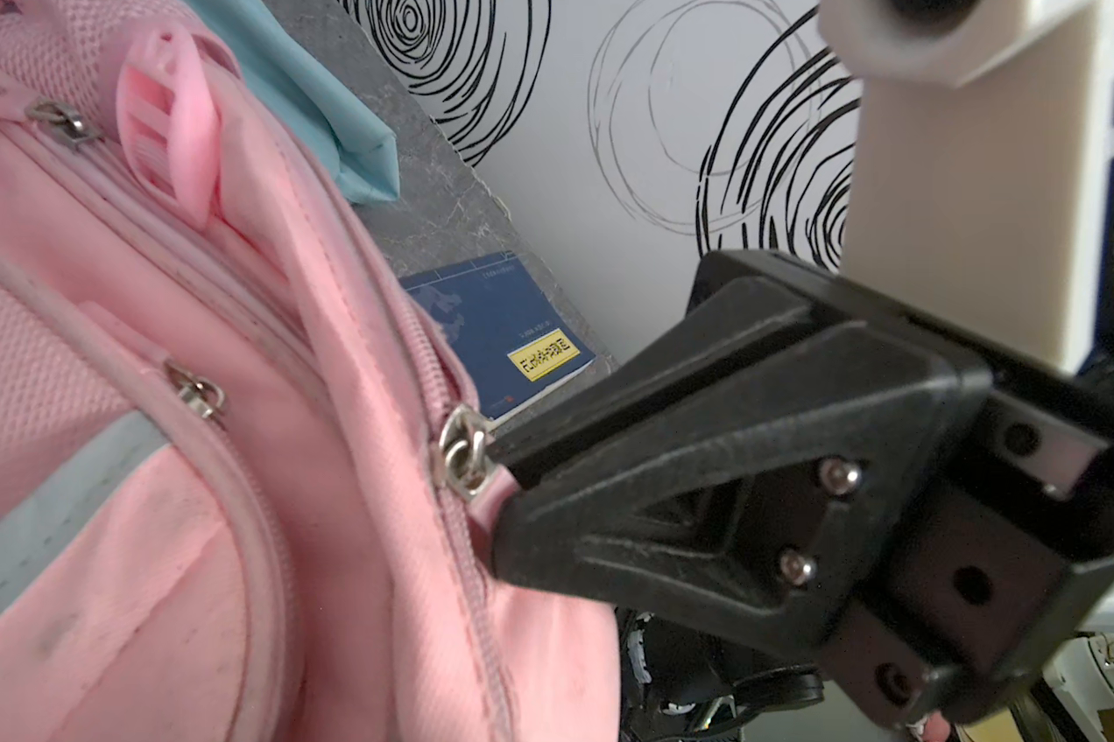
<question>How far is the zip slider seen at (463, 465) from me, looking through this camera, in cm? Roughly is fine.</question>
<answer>Looking through the camera, the zip slider seen at (463, 465) is about 11 cm away.</answer>
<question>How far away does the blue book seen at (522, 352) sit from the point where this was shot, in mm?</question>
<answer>Seen from the camera, the blue book seen at (522, 352) lies at a depth of 498 mm.</answer>
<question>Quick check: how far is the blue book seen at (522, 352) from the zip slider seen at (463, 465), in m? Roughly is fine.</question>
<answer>The blue book seen at (522, 352) and the zip slider seen at (463, 465) sit about 0.40 m from each other.</answer>
